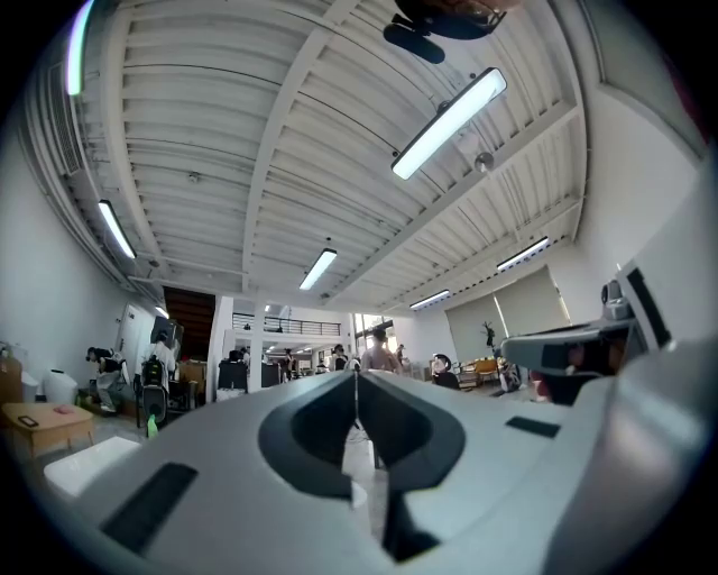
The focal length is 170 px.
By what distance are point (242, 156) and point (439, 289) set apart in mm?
4513

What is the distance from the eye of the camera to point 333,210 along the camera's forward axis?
1878 millimetres

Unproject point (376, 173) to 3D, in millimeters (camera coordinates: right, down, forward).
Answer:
(198, -1147, 1505)

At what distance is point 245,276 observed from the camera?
8.599 ft

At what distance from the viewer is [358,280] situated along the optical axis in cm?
305.7

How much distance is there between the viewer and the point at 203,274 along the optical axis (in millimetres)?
2665

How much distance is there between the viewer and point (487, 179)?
1.328 m

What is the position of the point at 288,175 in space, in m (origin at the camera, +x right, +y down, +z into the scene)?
(-0.663, -1.094, 1.412)

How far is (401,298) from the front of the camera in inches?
179.46

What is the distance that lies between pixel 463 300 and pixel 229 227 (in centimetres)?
580.8

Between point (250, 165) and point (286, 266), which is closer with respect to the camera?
point (250, 165)

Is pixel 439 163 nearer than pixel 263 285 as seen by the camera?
Yes

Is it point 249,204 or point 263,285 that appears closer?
point 249,204

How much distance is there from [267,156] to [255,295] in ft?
9.473

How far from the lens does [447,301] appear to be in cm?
506.7

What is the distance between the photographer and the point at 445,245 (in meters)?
2.673

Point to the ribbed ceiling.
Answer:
(224,134)

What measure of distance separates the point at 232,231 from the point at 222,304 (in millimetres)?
2096
